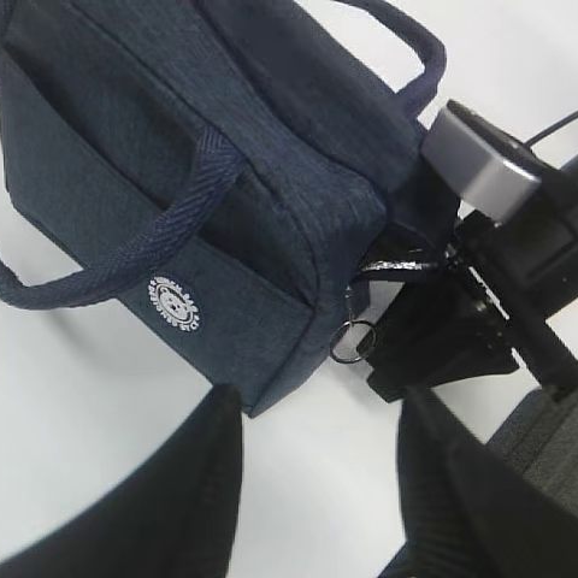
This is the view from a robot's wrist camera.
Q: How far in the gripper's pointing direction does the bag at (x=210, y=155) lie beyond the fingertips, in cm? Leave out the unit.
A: 11.1
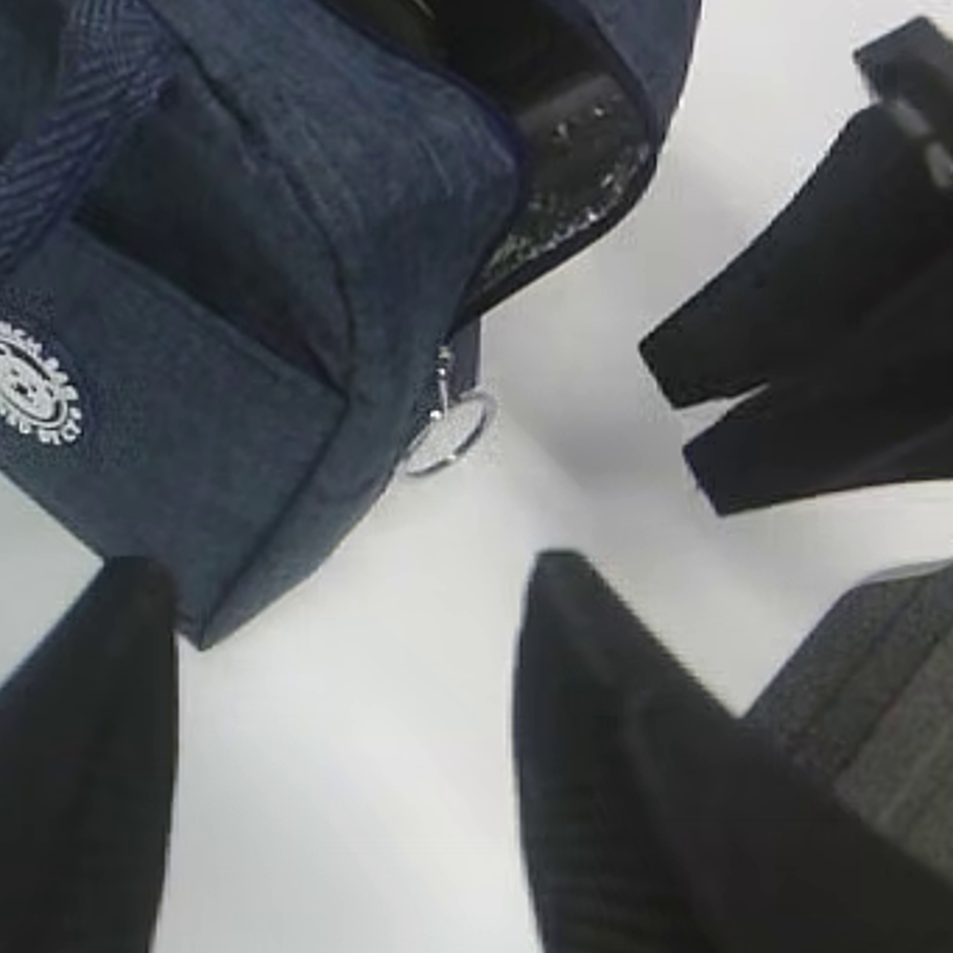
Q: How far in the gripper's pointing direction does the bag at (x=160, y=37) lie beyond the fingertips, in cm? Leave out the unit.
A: 11.7
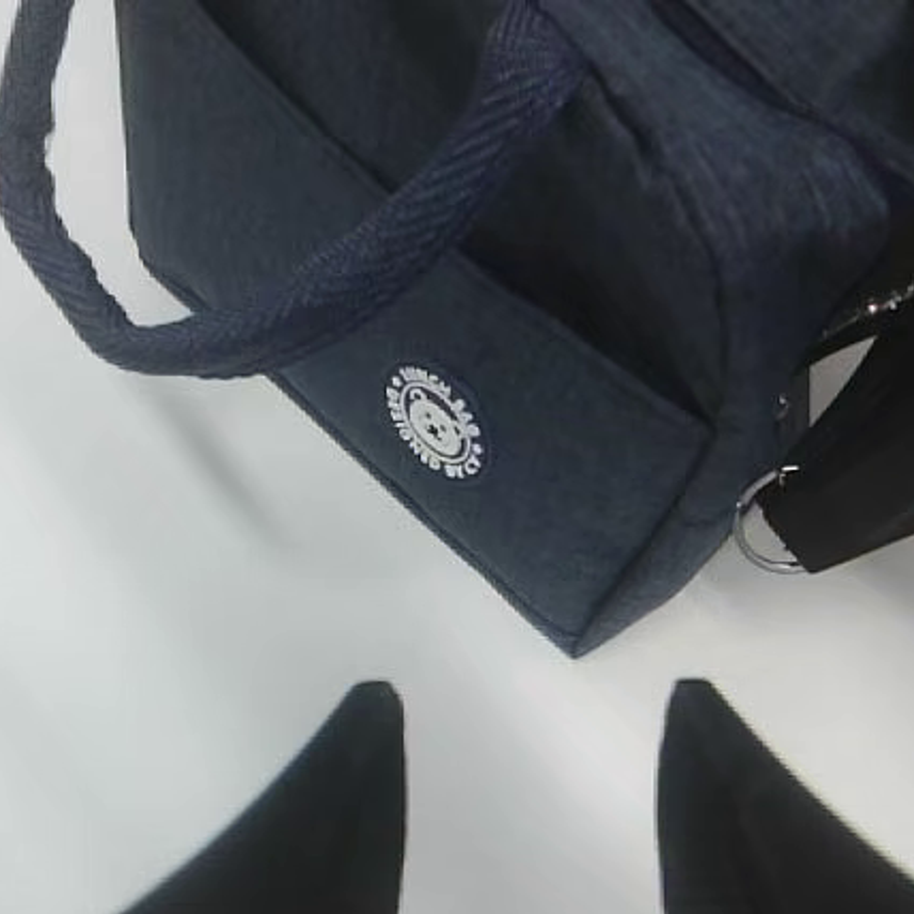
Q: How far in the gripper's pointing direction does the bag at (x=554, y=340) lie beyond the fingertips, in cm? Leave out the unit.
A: 13.0
